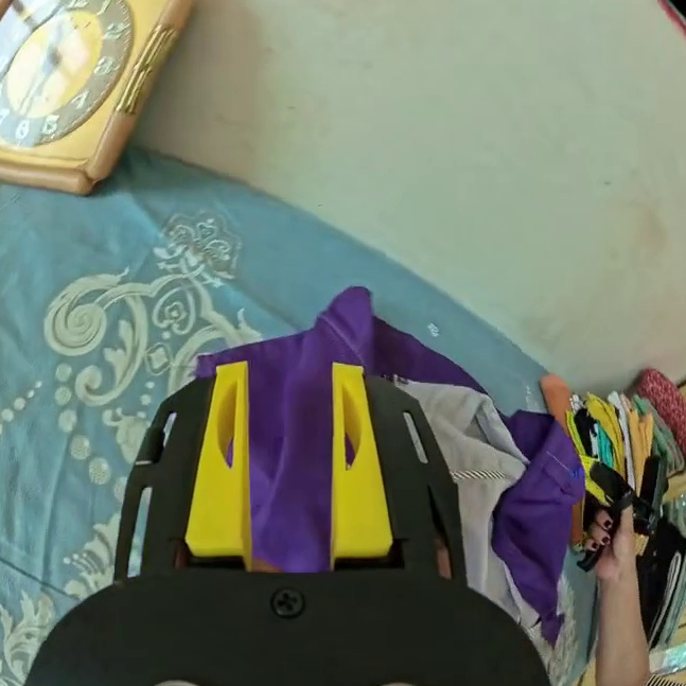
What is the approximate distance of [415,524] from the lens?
0.065 metres

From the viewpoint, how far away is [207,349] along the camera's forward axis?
23.2 cm

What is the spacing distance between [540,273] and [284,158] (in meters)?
0.495

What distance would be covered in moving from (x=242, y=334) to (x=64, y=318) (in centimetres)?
15.8

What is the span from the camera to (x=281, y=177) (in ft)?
1.291

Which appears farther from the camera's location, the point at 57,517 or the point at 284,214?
the point at 284,214

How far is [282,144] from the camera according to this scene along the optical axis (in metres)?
0.356

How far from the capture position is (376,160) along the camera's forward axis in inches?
14.96

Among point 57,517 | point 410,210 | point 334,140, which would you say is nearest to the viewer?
point 57,517

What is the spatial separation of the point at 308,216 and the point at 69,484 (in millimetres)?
430

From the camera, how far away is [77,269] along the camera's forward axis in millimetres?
194

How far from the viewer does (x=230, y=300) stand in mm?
271

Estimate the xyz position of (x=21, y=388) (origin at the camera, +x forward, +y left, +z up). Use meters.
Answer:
(0.126, 0.224, -0.026)

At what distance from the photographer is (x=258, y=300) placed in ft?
0.949

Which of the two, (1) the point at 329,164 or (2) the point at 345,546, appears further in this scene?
(1) the point at 329,164

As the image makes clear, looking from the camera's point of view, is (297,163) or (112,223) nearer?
(112,223)

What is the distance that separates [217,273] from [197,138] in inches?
9.32

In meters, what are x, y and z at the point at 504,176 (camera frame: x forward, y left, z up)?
(0.383, -0.249, 0.250)

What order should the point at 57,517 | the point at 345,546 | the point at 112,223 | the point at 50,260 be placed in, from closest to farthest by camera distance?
the point at 345,546 → the point at 57,517 → the point at 50,260 → the point at 112,223

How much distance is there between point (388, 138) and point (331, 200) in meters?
0.126

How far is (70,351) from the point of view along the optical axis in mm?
162

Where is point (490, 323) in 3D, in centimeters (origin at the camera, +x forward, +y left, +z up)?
(61.8, -32.3, 4.6)

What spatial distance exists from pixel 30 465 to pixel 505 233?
65.1 cm
